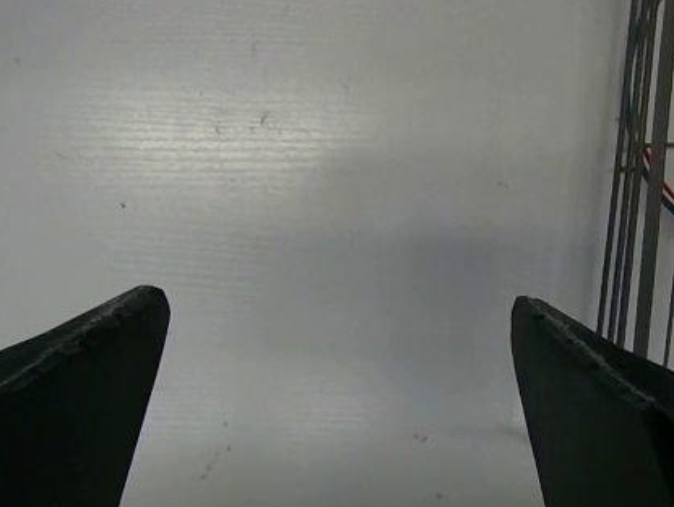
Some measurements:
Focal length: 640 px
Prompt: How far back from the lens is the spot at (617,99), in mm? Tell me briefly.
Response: Maybe 350 mm.

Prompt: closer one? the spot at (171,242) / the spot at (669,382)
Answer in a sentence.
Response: The spot at (669,382) sits closer.

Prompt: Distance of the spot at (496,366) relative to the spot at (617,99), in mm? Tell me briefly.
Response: Straight line: 175 mm.

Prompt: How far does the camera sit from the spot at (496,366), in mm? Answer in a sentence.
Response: The camera is 371 mm from the spot at (496,366).

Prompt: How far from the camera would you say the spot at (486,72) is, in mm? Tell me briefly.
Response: Roughly 349 mm from the viewpoint.

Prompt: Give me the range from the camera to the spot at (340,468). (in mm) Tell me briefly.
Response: About 378 mm from the camera.

